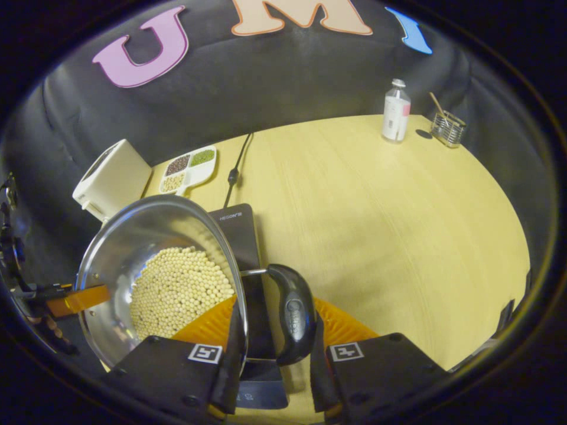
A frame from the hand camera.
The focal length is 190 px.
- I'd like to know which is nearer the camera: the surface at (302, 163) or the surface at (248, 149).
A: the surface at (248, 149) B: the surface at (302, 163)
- B
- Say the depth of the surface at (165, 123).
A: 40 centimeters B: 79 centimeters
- A
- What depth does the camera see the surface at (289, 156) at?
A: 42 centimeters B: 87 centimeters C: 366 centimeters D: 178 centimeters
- A
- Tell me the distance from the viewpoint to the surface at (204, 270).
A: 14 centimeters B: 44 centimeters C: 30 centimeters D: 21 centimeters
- D
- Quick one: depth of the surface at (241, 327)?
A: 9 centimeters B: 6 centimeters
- A
